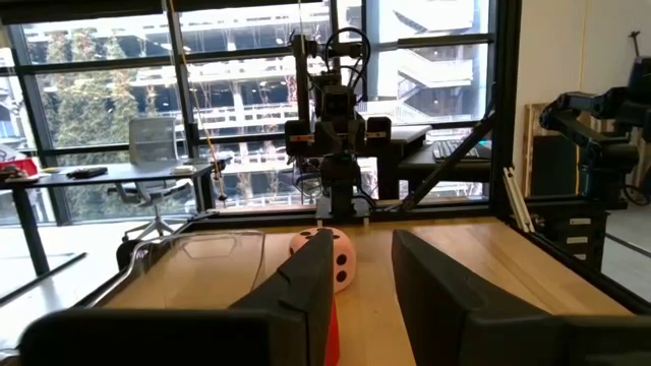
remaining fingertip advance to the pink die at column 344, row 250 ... 0.294 metres
